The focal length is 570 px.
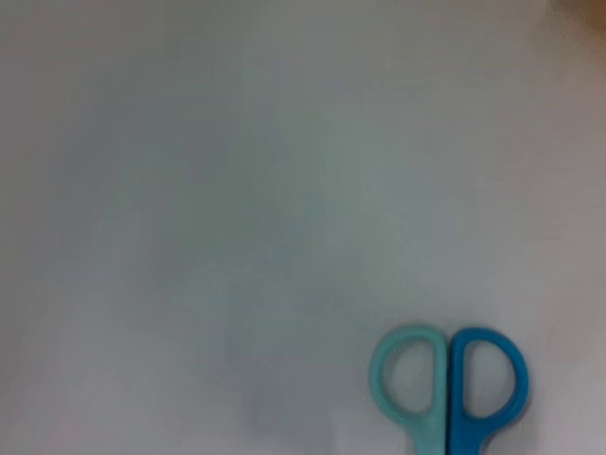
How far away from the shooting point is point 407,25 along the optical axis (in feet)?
0.681

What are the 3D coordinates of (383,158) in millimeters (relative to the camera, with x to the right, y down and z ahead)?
(27, -25, 206)

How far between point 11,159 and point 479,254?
0.578 feet

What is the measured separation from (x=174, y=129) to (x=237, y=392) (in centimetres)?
9.9

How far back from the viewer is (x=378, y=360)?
0.200 meters

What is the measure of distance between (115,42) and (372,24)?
0.314 feet

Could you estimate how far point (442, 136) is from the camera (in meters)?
0.205

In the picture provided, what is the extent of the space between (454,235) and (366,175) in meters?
0.037

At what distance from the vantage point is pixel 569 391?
198 millimetres

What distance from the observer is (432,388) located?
201 mm

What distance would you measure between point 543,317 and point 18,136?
7.97 inches

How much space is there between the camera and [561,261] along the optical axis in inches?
7.86

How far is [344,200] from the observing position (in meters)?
0.207

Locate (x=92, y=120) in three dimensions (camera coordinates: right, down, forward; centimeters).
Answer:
(-8.1, -4.0, 21.6)

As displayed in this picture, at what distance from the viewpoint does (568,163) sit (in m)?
0.201

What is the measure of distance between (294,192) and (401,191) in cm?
3.9

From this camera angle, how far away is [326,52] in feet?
0.688

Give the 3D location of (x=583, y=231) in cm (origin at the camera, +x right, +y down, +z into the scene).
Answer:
(9.5, 0.1, 19.9)
